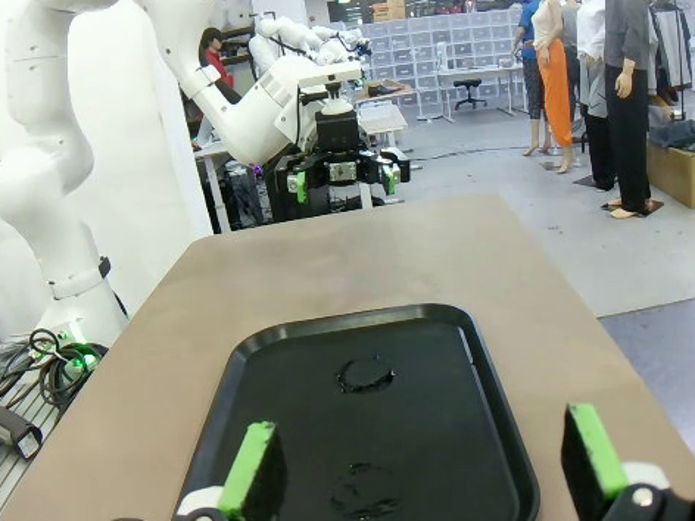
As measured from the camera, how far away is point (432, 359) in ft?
1.592

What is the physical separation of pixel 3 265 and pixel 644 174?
3728 mm

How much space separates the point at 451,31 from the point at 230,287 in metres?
5.544

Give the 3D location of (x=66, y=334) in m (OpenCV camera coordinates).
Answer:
(-0.483, 0.127, 0.833)

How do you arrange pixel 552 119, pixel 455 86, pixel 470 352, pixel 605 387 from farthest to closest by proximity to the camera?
pixel 455 86 → pixel 552 119 → pixel 470 352 → pixel 605 387

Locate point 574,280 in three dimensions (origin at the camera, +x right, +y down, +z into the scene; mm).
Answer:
(1164, 103, 2583)

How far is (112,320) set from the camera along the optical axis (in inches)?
35.26

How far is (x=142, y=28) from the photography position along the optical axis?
66.56 inches

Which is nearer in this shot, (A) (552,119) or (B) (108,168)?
(B) (108,168)

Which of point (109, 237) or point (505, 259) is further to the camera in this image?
point (109, 237)

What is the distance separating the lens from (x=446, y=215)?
0.864 meters

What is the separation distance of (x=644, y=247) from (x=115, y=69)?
110.04 inches

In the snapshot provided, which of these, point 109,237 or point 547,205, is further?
point 547,205

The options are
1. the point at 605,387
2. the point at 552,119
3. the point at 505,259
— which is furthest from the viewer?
the point at 552,119

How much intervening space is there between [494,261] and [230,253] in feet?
1.530

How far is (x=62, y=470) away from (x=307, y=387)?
25.1 cm

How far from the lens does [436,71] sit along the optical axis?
5632mm

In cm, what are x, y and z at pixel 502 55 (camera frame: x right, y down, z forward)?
(173.5, -232.1, 558.2)

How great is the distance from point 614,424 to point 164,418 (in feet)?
1.309

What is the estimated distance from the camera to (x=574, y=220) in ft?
10.764

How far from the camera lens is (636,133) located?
10.080 feet

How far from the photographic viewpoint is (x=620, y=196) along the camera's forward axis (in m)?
3.288

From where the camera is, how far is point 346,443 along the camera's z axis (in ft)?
1.330
